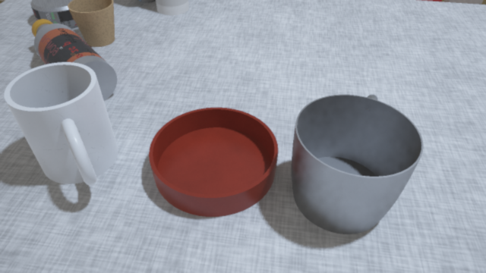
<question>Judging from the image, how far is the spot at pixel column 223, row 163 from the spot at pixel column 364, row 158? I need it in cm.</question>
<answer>13.4</answer>
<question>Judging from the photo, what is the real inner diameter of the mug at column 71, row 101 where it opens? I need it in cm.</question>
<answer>6.3</answer>
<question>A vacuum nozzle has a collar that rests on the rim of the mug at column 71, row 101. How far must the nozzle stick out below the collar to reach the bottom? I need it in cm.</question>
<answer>7.9</answer>
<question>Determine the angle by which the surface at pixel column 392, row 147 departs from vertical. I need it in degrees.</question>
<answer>3</answer>
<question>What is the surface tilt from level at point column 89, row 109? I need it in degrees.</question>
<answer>90</answer>
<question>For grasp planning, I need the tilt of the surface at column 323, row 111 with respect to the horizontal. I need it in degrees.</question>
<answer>89</answer>
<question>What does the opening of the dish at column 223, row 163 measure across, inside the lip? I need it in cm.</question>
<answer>11.1</answer>
